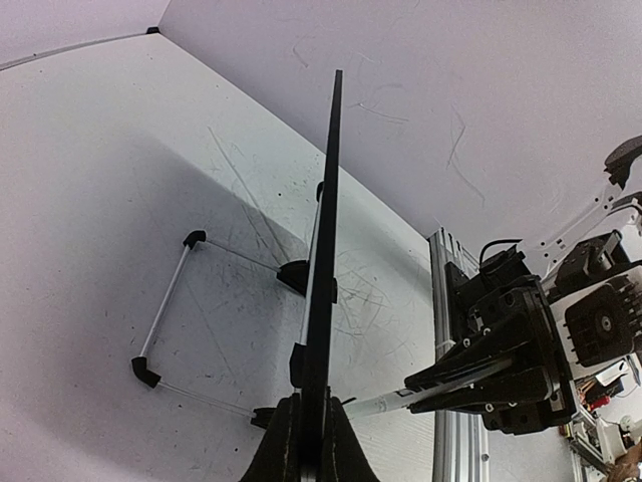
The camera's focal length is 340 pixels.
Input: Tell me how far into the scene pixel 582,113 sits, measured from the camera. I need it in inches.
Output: 19.2 inches
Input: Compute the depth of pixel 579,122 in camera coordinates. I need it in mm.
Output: 497 millimeters
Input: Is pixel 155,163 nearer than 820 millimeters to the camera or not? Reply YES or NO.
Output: YES
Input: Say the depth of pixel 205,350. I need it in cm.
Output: 26.1 centimeters
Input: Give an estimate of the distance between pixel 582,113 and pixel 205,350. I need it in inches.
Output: 28.6 inches
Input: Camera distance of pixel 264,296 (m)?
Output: 0.336 meters
